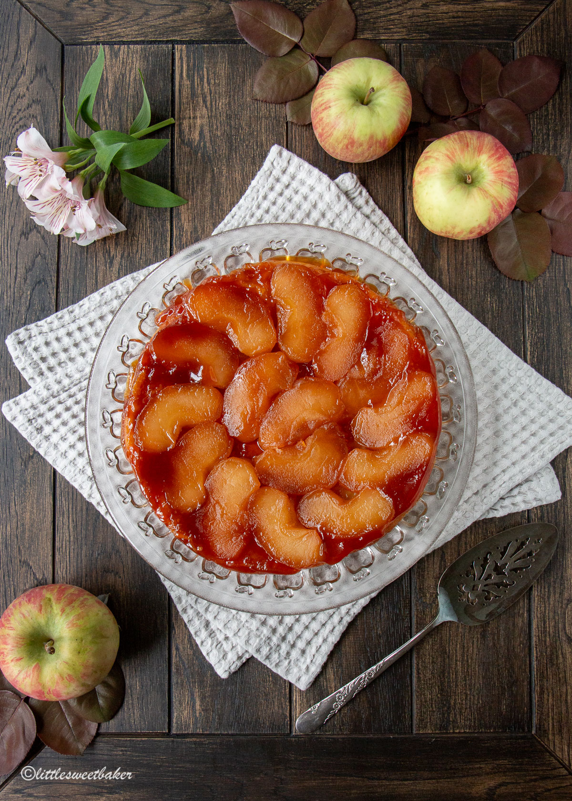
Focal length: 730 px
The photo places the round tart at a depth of 46.9 cm.
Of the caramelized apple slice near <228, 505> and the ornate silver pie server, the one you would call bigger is the ornate silver pie server.
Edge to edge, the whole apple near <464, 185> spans 8.0 cm.
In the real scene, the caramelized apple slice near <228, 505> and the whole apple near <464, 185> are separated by 29.9 cm, point to point.
